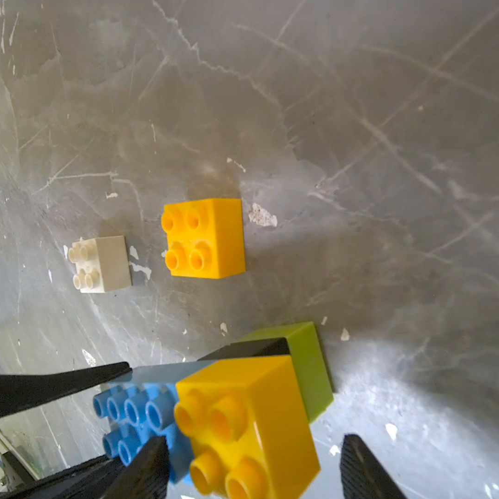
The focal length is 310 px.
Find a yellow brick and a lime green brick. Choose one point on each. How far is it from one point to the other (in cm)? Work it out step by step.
Yellow brick: at (263, 463), depth ~ 7.0 cm
Lime green brick: at (300, 335), depth ~ 11.1 cm
Offset in the image plane ~ 2.5 cm
Depth offset = 11.1 - 7.0 = 4.1 cm
Total distance = sqrt(offset in the image plane**2 + depth offset**2) = sqrt(2.5**2 + 4.1**2) = 4.8 cm
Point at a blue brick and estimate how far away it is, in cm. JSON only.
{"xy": [137, 400], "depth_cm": 9.7}
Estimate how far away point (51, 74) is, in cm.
18.8
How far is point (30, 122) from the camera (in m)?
0.214
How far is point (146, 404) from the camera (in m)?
0.098
